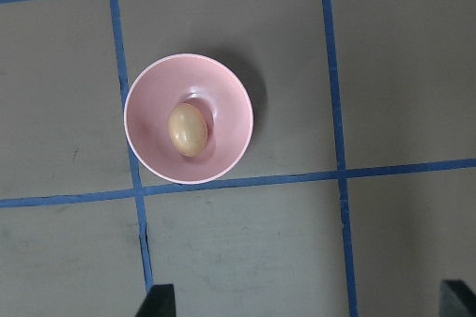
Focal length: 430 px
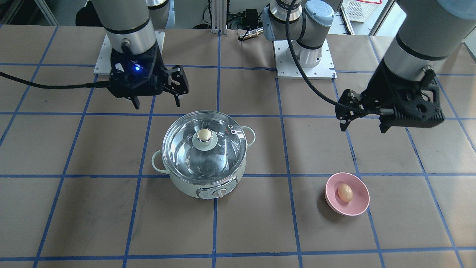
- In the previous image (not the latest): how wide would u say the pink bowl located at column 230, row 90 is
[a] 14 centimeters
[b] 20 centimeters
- [a] 14 centimeters
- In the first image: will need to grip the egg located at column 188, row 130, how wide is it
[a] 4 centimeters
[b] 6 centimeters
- [a] 4 centimeters
